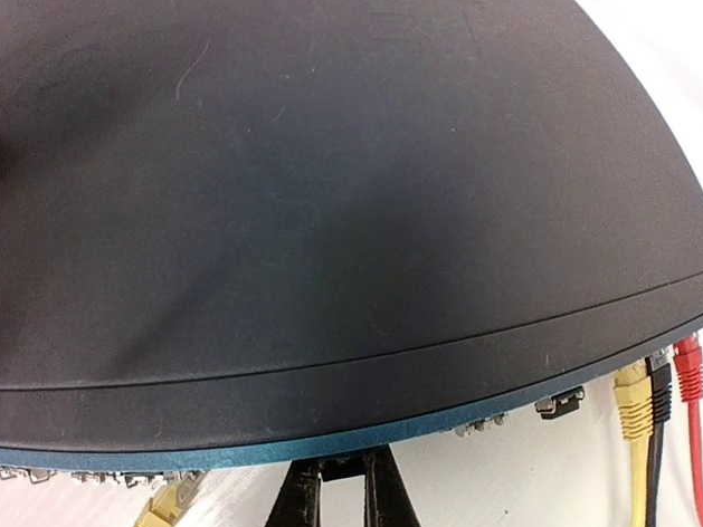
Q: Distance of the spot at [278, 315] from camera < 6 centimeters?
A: No.
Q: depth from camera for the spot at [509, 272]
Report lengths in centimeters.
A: Roughly 10.0 centimeters.
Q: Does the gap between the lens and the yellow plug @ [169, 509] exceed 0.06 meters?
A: Yes.
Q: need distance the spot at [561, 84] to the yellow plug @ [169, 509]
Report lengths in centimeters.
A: Roughly 21.7 centimeters.
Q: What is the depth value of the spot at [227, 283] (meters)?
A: Roughly 0.088 meters.
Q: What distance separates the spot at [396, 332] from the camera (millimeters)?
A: Roughly 89 millimeters.
